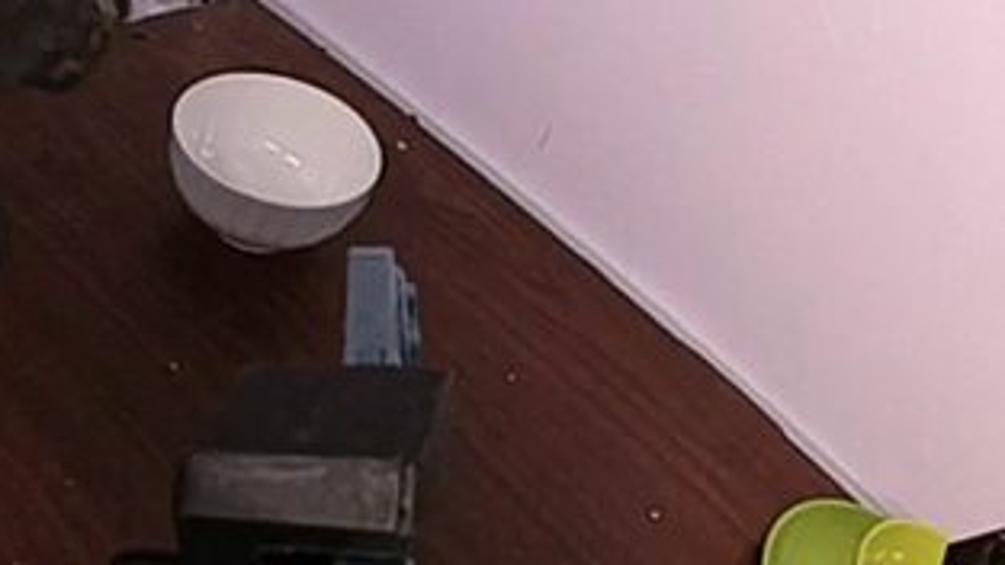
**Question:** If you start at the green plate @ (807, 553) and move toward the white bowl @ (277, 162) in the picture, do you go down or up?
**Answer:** Up.

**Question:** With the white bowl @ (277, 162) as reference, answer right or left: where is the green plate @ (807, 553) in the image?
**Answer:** Right.

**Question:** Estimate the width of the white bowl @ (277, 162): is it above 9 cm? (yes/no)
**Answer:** Yes.

